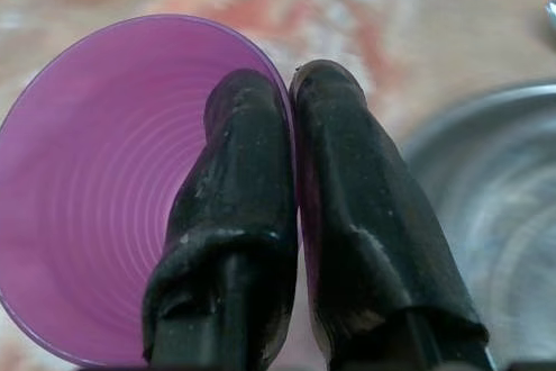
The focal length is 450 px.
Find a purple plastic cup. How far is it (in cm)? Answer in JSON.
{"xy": [90, 193], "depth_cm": 12.3}
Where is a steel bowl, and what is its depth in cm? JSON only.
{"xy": [538, 193], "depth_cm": 17.7}
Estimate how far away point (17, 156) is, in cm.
11.5
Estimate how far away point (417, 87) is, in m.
0.246
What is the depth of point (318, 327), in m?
0.072
